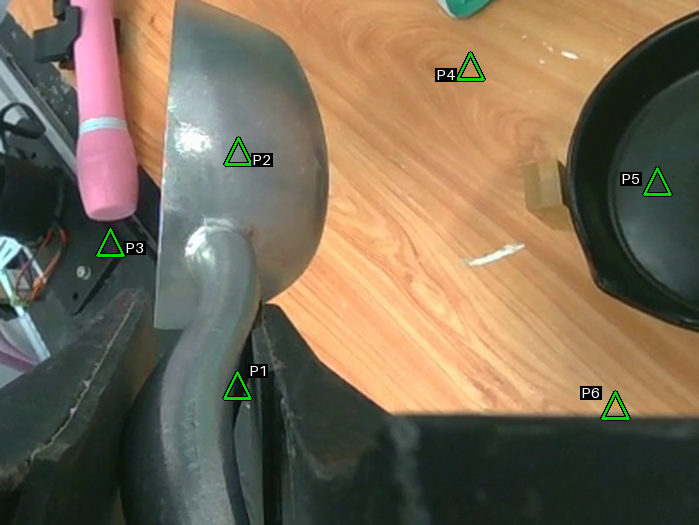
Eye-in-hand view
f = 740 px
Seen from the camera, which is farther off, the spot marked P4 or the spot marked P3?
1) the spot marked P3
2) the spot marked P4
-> 1)
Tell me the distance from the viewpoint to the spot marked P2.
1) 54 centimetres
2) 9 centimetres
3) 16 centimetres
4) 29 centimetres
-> 3)
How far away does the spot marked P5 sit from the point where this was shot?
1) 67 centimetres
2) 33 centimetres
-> 2)
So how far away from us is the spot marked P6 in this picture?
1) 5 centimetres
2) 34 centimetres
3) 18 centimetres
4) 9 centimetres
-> 2)
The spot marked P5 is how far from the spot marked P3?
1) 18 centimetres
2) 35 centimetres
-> 2)
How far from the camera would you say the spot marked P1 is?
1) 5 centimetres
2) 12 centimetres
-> 2)
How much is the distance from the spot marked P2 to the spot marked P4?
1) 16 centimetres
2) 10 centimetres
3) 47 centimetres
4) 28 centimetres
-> 4)
